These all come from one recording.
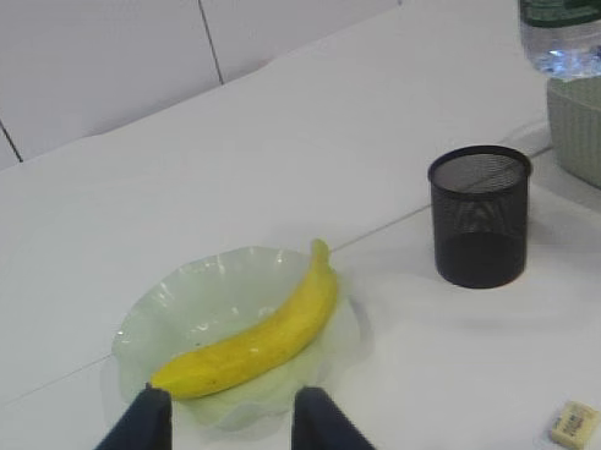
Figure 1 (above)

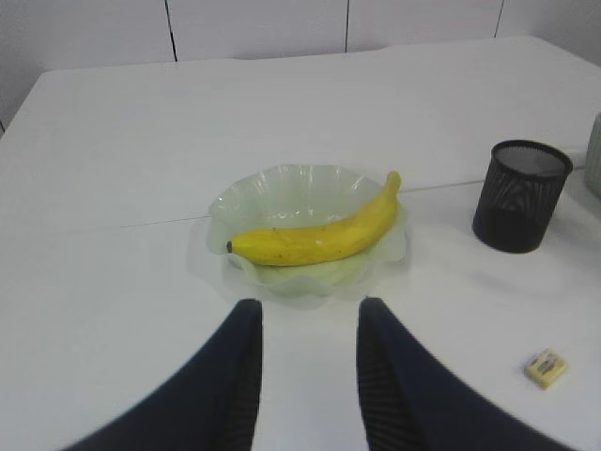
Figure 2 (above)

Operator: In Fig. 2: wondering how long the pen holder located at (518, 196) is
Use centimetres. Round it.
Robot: ~13 centimeters
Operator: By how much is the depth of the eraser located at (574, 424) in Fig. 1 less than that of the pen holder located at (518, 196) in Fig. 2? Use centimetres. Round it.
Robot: 8 centimeters
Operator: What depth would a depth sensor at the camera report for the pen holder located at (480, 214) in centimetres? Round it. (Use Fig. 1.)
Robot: ~51 centimeters
